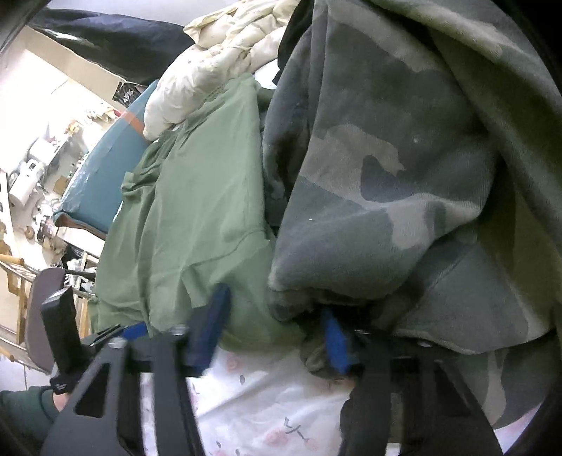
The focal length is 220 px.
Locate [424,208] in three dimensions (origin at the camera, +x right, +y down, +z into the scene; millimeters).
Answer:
(55, -9, 66)

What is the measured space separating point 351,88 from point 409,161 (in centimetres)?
4.4

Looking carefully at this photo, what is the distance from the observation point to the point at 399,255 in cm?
6.6

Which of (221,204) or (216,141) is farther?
(216,141)

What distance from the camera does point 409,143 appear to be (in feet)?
0.235

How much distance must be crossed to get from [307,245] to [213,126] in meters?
0.269

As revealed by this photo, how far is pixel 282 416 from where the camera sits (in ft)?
0.376

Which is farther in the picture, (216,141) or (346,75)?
(216,141)

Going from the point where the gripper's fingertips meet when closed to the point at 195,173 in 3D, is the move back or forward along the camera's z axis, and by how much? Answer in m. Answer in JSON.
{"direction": "forward", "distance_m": 0.127}

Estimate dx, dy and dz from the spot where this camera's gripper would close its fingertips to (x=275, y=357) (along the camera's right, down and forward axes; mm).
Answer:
(0, 55, 12)

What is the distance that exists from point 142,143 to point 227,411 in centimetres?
82.0

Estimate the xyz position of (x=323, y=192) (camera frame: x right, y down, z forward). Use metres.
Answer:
(0.022, -0.018, 0.095)

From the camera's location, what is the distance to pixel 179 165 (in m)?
0.298

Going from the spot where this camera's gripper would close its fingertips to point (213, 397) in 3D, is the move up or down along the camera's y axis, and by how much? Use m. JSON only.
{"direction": "down", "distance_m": 0.113}

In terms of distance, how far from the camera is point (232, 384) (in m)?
0.147

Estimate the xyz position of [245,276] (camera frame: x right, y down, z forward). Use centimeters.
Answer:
(-1.7, 2.5, 12.4)

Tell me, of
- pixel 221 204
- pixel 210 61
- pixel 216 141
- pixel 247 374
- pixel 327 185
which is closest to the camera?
pixel 327 185

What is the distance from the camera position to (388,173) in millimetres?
80

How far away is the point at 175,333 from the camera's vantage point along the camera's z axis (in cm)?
7.2

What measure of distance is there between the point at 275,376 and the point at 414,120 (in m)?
0.176

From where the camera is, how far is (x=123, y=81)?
827 millimetres

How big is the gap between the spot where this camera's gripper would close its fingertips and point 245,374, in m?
0.082

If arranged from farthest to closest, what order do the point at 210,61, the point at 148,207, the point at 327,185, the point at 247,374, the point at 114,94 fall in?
1. the point at 114,94
2. the point at 210,61
3. the point at 148,207
4. the point at 247,374
5. the point at 327,185

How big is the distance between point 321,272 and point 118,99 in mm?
1629

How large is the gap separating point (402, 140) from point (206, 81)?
0.583 meters

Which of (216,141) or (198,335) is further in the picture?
(216,141)

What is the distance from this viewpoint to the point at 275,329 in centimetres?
10.9
